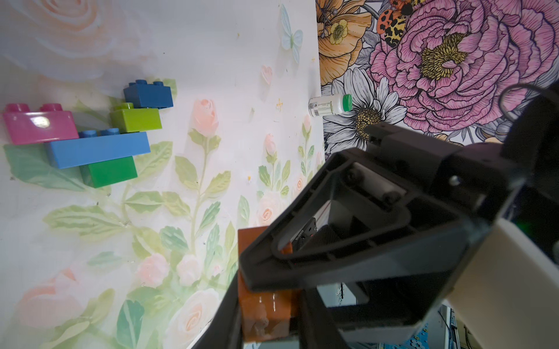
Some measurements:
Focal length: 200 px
Where along the depth axis is the spot at (378, 111), counting from the camera (centimetres)?
61.2
Along the viewing direction, how far away is the spot at (162, 315) (centimetres)?
24.0
Depth estimate for the spot at (126, 336), please. (Unit: centimetres)
20.9
Measure the straight-line distance from the spot at (162, 315) to the spot at (51, 199). (Unit: centimetres)
17.1
Compared with the spot at (248, 158), is the spot at (162, 57) closer to the camera?
yes
Compute the depth of the spot at (51, 199) in camera coordinates. (Unit: centimetres)
16.1
Depth of the spot at (231, 333) from the viewer (centimetres)?
6.2
